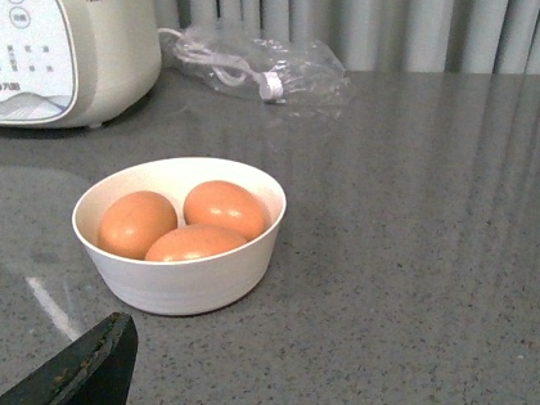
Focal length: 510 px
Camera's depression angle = 29°
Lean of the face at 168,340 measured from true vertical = 90°
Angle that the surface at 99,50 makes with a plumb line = 0°
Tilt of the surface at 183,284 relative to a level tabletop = 75°
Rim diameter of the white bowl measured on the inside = 11.0 cm
